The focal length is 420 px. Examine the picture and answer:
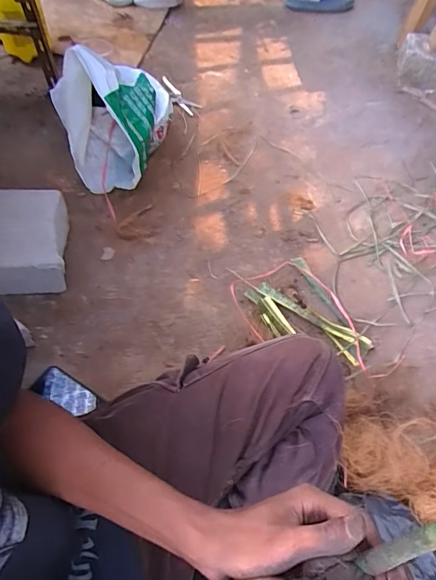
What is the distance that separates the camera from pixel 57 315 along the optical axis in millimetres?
845

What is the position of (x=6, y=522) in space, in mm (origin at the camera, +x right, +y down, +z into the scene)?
(-148, 162, 298)

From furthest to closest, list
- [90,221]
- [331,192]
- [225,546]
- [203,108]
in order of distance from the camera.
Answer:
[203,108], [331,192], [90,221], [225,546]

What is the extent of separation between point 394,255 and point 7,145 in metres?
1.001

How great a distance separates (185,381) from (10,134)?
88.7cm

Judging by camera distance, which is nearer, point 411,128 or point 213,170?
point 213,170

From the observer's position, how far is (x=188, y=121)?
3.817ft

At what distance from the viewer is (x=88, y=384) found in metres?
0.789

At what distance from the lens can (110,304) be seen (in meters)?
0.872

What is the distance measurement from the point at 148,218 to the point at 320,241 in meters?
0.412

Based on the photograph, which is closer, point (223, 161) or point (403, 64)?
point (223, 161)

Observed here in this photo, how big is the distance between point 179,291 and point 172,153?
41.1cm

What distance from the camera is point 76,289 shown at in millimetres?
870

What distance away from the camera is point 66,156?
1.062m

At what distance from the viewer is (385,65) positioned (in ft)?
4.607

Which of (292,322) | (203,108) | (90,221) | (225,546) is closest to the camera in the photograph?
(225,546)

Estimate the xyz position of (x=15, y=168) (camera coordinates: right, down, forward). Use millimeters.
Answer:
(-497, -297, 1043)

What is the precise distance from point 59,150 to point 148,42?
1.729 feet

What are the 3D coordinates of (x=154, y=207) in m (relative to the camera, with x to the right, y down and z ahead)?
(-0.153, -0.199, 1.012)

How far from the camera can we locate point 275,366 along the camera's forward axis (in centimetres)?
60.6

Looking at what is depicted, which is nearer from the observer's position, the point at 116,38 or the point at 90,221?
the point at 90,221

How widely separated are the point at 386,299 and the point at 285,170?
0.441 m

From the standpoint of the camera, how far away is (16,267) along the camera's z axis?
78.2 centimetres
